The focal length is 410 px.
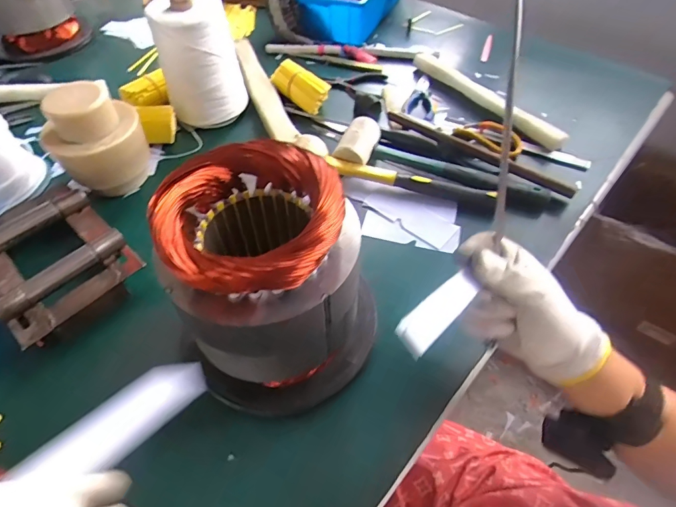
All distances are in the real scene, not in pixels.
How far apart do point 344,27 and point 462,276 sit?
66.6 centimetres

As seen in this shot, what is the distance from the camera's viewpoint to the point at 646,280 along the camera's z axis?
99.5cm

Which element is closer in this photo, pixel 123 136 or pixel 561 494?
pixel 561 494

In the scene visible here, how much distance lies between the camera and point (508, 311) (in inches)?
13.13

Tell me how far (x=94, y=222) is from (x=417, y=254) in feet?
1.27

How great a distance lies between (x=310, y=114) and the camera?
2.144 ft

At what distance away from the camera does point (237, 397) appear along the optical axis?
377 mm

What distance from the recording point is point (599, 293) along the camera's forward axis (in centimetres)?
104.2

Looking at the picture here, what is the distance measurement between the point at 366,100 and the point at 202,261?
0.50 meters

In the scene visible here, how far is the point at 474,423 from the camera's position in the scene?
1.14 meters

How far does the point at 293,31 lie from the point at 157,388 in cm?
76.5

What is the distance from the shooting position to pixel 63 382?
401 mm

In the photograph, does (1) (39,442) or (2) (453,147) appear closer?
(1) (39,442)

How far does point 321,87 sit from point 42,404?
1.743 feet

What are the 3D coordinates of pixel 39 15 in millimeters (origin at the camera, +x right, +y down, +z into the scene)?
(-583, -465, 784)

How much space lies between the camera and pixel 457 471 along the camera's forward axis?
0.46 meters

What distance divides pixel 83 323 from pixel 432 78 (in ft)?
2.19

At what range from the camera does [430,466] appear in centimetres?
46.4

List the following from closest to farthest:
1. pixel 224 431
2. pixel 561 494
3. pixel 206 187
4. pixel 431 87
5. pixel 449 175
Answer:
pixel 206 187 → pixel 224 431 → pixel 561 494 → pixel 449 175 → pixel 431 87

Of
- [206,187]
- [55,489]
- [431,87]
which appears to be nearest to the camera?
[55,489]

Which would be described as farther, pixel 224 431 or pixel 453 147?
pixel 453 147

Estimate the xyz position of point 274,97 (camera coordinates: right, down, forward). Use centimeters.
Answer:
(-10.4, -25.5, 65.8)

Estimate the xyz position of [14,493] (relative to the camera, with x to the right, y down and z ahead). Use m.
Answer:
(-0.135, 0.100, 0.170)
